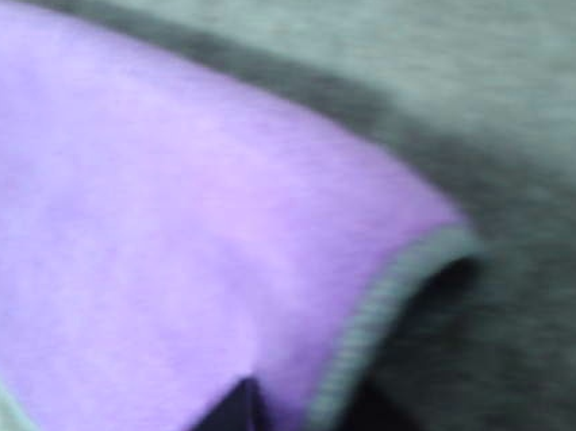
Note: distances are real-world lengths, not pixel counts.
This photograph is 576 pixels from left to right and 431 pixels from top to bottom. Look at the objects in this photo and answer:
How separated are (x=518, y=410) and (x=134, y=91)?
105mm

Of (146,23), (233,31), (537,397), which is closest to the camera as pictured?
(537,397)

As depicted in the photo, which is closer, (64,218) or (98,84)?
(98,84)

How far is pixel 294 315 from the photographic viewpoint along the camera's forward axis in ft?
0.340

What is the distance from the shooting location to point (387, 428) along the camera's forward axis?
96 mm

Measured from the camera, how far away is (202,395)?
140 millimetres

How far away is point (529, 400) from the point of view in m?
0.100

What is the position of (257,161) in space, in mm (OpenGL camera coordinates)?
(-6, 10, -114)

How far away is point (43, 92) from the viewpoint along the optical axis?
0.569ft

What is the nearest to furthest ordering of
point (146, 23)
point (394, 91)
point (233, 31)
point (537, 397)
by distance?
1. point (537, 397)
2. point (394, 91)
3. point (233, 31)
4. point (146, 23)

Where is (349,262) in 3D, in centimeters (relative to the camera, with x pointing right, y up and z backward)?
(1.0, -0.8, -9.6)

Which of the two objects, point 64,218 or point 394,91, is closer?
point 394,91

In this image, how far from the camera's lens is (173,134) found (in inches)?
5.26

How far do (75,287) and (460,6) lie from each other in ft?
0.426

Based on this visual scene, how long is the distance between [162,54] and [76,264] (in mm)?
68

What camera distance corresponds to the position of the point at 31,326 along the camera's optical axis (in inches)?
7.85

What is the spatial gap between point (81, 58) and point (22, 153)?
0.048 metres

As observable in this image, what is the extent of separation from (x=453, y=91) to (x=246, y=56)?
5.6 centimetres

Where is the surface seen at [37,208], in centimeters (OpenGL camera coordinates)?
(-7.7, 0.2, -19.1)

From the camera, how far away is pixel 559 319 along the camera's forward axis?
0.098 m

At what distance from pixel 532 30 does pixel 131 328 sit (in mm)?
117

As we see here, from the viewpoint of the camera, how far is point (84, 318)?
177mm

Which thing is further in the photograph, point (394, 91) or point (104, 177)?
point (104, 177)
